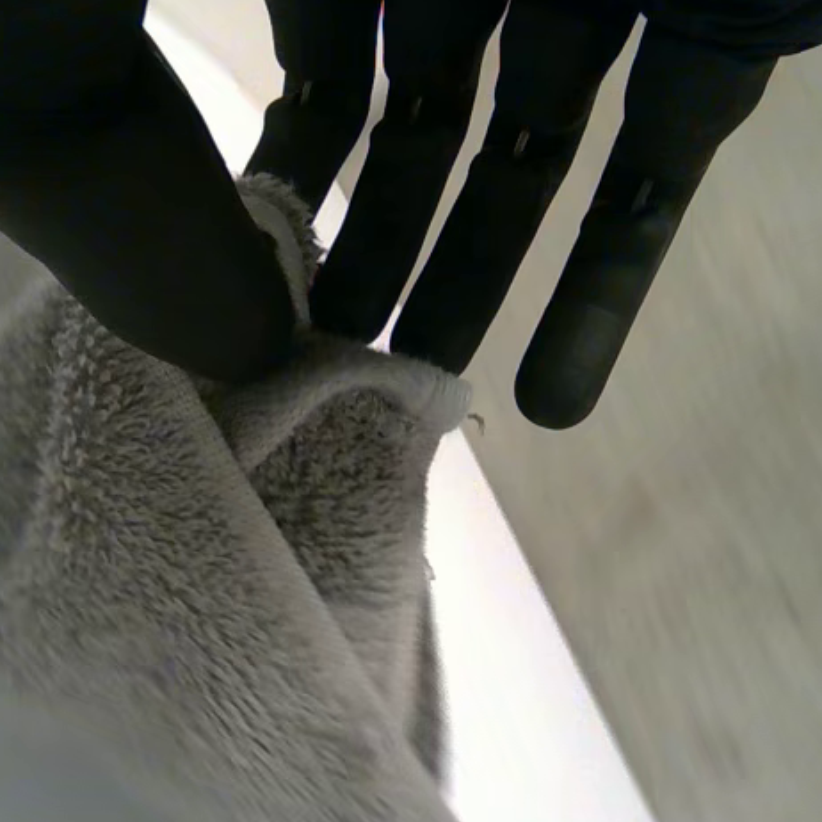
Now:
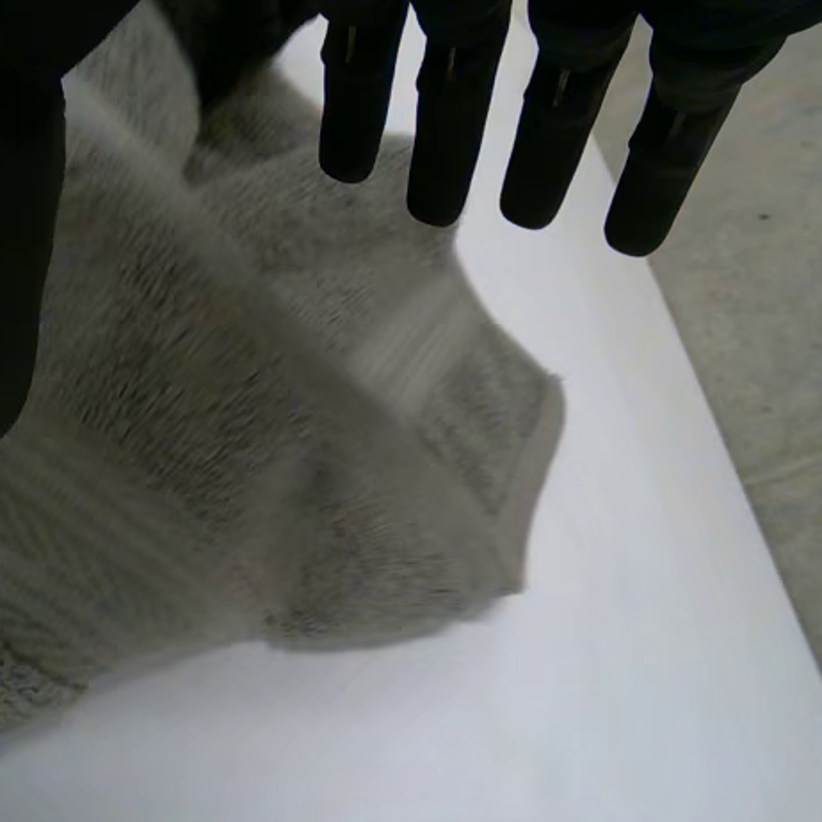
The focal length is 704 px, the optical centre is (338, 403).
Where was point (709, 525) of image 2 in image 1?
[492, 586]
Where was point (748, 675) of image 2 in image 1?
[536, 714]
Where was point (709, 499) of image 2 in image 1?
[490, 561]
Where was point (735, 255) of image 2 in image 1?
[486, 338]
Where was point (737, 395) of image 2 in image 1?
[501, 461]
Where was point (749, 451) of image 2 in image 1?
[516, 508]
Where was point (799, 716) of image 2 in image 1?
[578, 736]
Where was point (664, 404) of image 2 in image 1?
[445, 482]
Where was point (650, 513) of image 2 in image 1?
[445, 590]
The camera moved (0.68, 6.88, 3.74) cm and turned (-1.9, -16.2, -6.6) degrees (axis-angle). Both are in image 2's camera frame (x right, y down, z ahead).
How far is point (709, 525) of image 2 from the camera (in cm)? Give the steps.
Match in image 1: (492, 586)
Lens distortion: small
Corrected for the turn = (492, 586) rotated by (1.9, 16.2, 6.6) degrees = (694, 609)
Shift in y = 609 - 525 = 84 px
Pixels from centre = 609 - 403 = 206 px
Depth = (focal length × move down - pixels from centre × move ahead) / shift = (704 × 6.88 - 206 × 3.74) / 84 = (4843.52 - 770.44) / 84 = 4073.08 / 84 = 48.5 cm
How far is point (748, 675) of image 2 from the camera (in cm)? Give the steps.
Match in image 1: (536, 714)
Lens distortion: small
Corrected for the turn = (536, 714) rotated by (1.9, 16.2, 6.6) degrees = (728, 758)
Shift in y = 758 - 675 = 83 px
Pixels from centre = 758 - 403 = 355 px
Depth = (focal length × move down - pixels from centre × move ahead) / shift = (704 × 6.88 - 355 × 3.74) / 83 = (4843.52 - 1327.7) / 83 = 3515.82 / 83 = 42.4 cm
